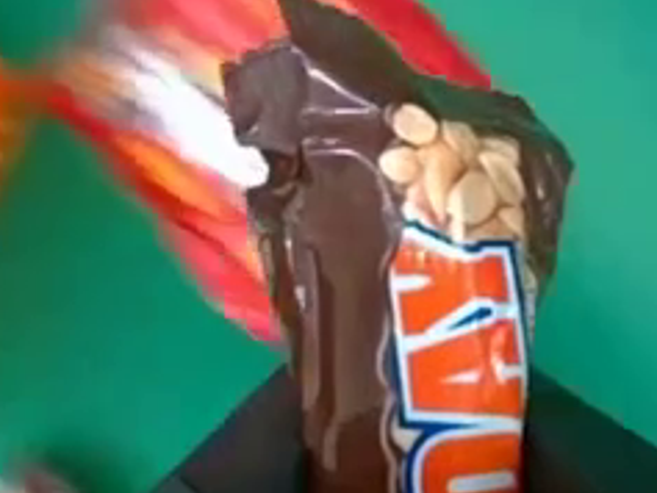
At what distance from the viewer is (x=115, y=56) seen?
0.197 m

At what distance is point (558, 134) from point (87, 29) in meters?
0.105

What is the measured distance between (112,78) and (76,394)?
7.0 centimetres

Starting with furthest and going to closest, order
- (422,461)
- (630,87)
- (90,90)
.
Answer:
(90,90)
(630,87)
(422,461)

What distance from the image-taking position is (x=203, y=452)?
0.256 feet

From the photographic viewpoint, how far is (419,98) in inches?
3.44

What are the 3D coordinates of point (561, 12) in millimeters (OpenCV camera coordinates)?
(46, -46, 179)

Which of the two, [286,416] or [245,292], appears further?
[245,292]

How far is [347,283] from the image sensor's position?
8.1 centimetres

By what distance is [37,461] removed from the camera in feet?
0.636

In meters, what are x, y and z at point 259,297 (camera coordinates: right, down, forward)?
(-0.014, 0.011, 0.185)

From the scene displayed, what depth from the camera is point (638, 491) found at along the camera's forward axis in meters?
0.071

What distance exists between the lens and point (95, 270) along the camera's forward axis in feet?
0.646

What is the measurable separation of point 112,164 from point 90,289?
0.091ft

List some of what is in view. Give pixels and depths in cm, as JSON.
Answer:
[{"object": "brown candy bar", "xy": [414, 319], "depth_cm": 8.0}]

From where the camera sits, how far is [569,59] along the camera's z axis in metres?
0.178

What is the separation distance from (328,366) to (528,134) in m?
0.032

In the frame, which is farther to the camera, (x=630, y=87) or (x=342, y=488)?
(x=630, y=87)
